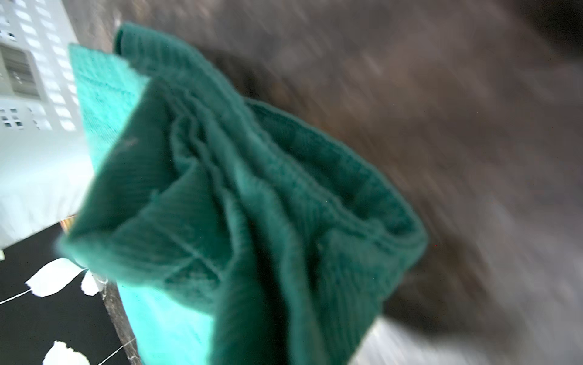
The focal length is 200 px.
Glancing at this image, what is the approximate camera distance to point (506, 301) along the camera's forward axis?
61 mm

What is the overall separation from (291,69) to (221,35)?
41 mm

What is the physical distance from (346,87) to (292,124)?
0.024 m

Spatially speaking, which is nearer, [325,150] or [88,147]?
[325,150]

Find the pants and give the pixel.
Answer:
[252,205]

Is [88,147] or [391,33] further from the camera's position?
[88,147]

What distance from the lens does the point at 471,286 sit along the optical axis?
6.6 cm

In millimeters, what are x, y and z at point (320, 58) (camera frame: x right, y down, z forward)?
(12, -43, 74)

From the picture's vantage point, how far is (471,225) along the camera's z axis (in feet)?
0.202

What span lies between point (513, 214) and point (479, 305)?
3.0 cm

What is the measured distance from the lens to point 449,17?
0.053m

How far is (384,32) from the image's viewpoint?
61 mm

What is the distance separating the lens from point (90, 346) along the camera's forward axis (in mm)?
521

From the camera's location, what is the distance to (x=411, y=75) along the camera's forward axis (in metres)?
0.061

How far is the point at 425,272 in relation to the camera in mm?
73

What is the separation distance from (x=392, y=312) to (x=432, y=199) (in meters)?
0.049

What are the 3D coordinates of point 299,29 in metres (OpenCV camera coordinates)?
(0.004, -0.054, 0.075)
